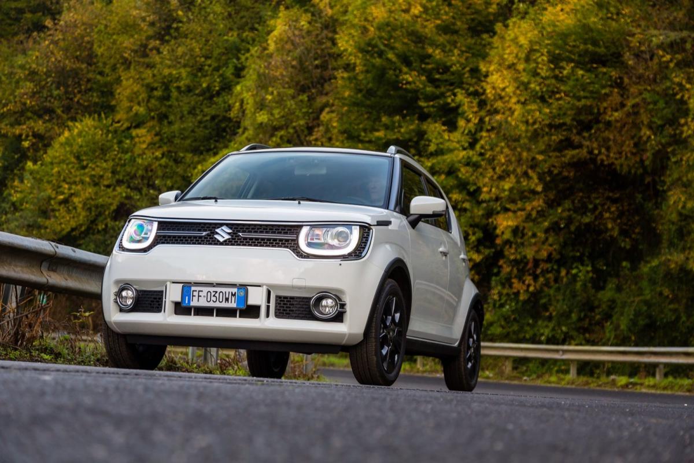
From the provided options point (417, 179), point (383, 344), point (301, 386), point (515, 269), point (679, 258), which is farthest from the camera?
point (515, 269)

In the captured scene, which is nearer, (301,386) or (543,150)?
(301,386)

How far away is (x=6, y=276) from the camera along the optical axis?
17.3 meters

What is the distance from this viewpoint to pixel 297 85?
246ft

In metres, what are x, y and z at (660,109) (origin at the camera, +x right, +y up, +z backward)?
(6.16, 2.39, -44.23)

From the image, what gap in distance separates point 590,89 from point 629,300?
4507mm

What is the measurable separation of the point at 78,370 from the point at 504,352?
125 feet

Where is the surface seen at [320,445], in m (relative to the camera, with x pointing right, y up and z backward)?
(-0.06, -0.52, -5.44)

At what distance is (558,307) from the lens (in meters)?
50.4

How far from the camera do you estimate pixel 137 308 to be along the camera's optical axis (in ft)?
49.7

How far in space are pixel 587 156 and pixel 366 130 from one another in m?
13.3

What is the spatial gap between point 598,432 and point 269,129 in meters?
67.2

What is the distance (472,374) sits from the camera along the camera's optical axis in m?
19.8

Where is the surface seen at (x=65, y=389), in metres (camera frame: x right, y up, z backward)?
(-0.89, -0.50, -7.12)

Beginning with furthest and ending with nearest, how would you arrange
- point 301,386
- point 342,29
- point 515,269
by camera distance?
1. point 342,29
2. point 515,269
3. point 301,386

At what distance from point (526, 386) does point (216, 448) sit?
3364 centimetres

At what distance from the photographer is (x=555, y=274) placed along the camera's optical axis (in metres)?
52.0

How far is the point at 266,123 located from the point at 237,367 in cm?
5152

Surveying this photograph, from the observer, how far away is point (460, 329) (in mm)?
19018

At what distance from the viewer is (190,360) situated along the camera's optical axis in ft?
72.9

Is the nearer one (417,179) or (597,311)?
(417,179)

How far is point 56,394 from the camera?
666cm

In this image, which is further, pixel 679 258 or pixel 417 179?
pixel 679 258
